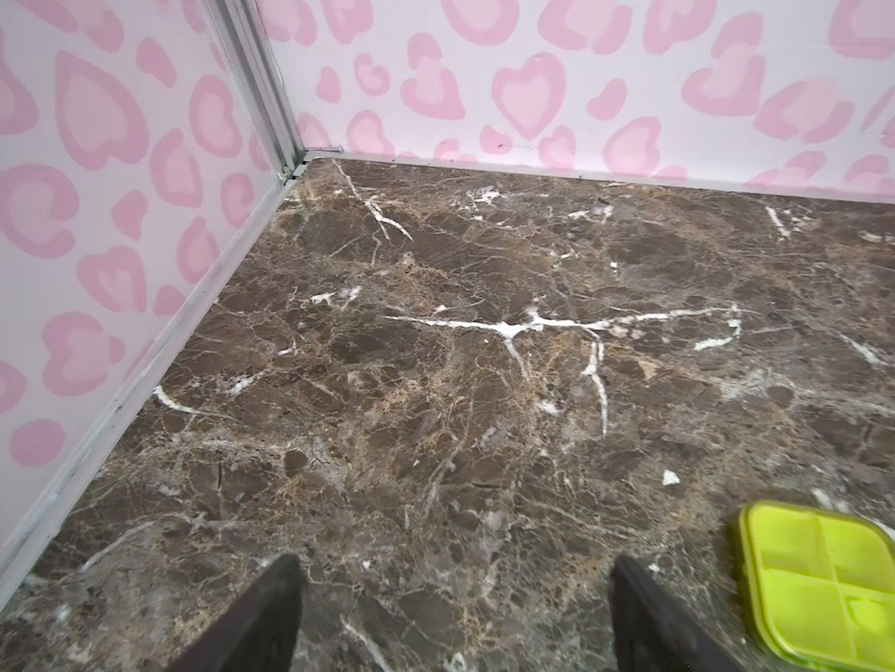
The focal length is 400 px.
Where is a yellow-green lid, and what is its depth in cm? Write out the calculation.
Position in the image: (832, 611)
Edges: (822, 670), (853, 516)
Span in pixels = sqrt((853 - 822)^2 + (670 - 516)^2) = 157 px
Real span: about 7.4 cm
Distance = focal length * real span / span in pixels = 400 * 7.4 / 157 = 18.9 cm
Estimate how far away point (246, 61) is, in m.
0.408
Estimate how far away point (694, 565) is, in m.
0.217
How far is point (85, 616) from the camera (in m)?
0.218
